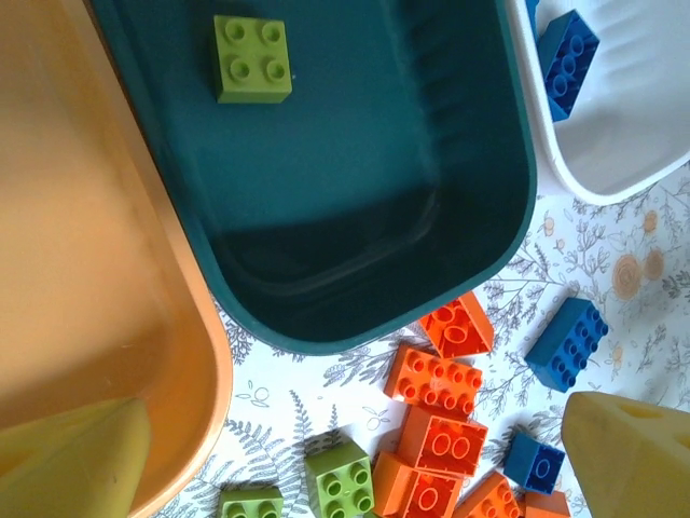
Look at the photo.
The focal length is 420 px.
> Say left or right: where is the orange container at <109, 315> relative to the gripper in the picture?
Left
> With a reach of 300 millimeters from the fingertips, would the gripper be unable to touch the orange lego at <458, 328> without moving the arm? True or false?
False
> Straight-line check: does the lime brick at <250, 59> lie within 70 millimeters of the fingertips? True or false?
False
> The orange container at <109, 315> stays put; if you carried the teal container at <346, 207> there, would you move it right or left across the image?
Left
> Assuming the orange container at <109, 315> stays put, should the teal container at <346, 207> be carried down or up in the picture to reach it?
Down
